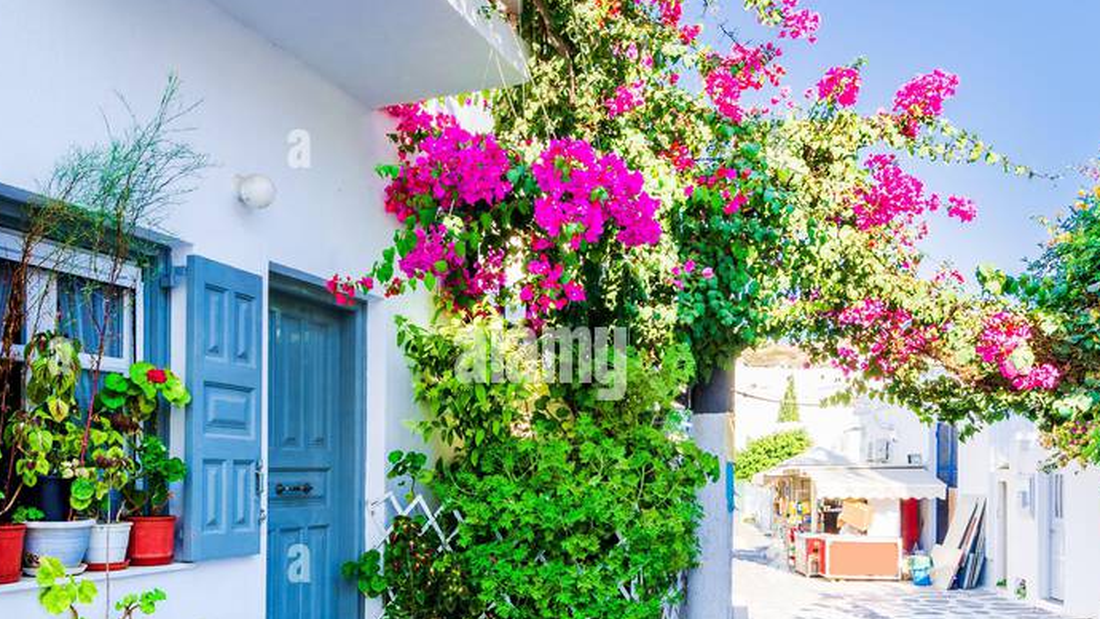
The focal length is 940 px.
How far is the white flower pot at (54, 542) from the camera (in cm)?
369.7
